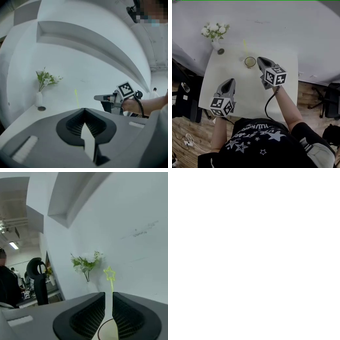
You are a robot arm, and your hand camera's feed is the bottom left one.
Give me the depth of pixel (x=167, y=186). Round it.
It's 11 centimetres away.
I'd like the distance from the camera to the star at pixel (x=109, y=273). Round it.
Depth: 38 centimetres.
Verify: pixel (x=102, y=265) has smaller depth from the camera than pixel (x=132, y=192).
nope
Tell me how far it is between pixel (x=102, y=265) and the star at pixel (x=109, y=273). Round it.
My estimate is 7 centimetres.
Range to pixel (x=74, y=279)? Round it.
Somewhere near 68 centimetres.
So is pixel (x=146, y=264) further from the camera than 10 centimetres, would you say?
yep
Is distance camera to pixel (x=38, y=249) smaller than 800 centimetres?
yep
